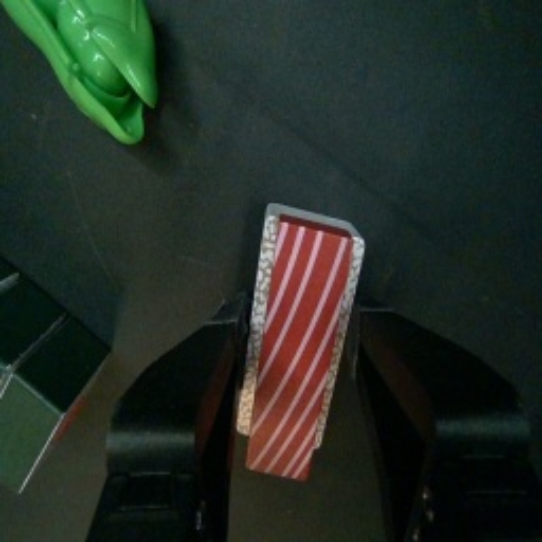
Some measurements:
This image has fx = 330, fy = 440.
the sushi at (295, 350) camera depth:
13.0 centimeters
distance from camera to point (494, 81):
12.9 centimeters
point (521, 498) depth value:
6.5 centimeters
depth at point (399, 47):
12.8 centimeters
point (255, 30) to the sushi at (295, 350) straight line:
9.4 centimeters
measured depth of point (350, 75):
13.0 centimeters
point (255, 30) depth from viewpoint:
12.7 centimeters
